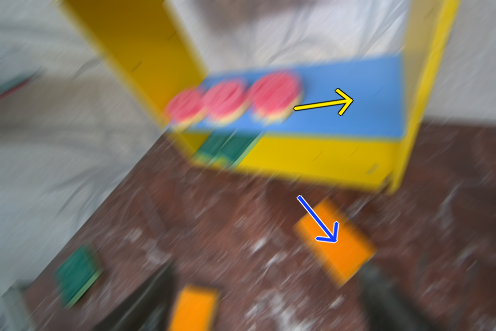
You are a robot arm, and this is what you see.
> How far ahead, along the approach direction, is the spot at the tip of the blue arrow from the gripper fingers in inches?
7.0 inches
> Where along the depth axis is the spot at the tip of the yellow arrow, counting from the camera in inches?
13.5 inches
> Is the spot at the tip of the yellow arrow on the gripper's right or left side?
Right
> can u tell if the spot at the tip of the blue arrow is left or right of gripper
Right
